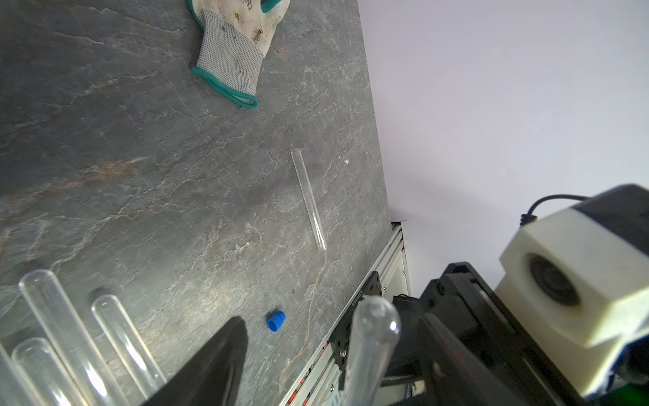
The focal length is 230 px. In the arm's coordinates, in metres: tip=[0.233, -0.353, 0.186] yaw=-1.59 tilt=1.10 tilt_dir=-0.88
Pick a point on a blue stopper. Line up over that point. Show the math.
Blue stopper: pixel (278, 317)
Going straight down, the gripper lands at: (161, 284)
Offset right in the picture ≈ 0.120 m
Offset up in the picture ≈ -0.053 m
Picture right, in the arm's axes = (cos(yaw), sin(yaw)) = (cos(-1.59), sin(-1.59)) = (-0.019, -1.000)
Picture up, in the arm's axes = (-sin(yaw), cos(yaw)) = (1.000, -0.019)
Move = offset right · picture right + offset up · picture up = 0.120 · (-0.019, -1.000) + (-0.053) · (1.000, -0.019) = (-0.055, -0.119) m
Target = tip + move = (0.233, -0.353) + (-0.055, -0.119) = (0.178, -0.472) m
Length of the move = √((-0.055)² + (-0.119)²) = 0.131 m
Lined up to begin with (within 0.02 m)? 0.131 ≥ 0.02, so no
